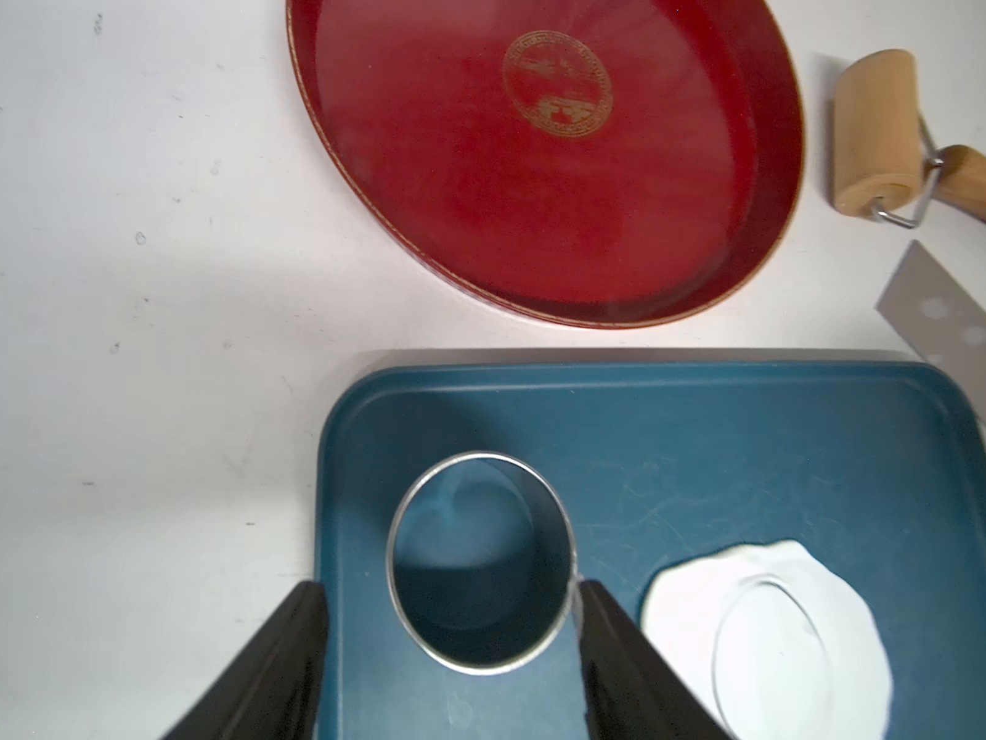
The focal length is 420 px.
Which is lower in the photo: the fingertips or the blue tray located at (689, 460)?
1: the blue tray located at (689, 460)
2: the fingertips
2
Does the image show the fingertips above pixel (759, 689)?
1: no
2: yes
2
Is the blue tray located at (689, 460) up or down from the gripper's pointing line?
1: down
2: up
1
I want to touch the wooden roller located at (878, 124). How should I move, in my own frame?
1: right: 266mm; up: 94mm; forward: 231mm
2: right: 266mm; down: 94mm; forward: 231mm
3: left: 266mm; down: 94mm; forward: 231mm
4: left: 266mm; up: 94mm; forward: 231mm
1
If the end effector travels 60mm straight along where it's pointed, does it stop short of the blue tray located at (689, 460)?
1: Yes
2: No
1
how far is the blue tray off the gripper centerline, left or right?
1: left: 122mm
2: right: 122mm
2
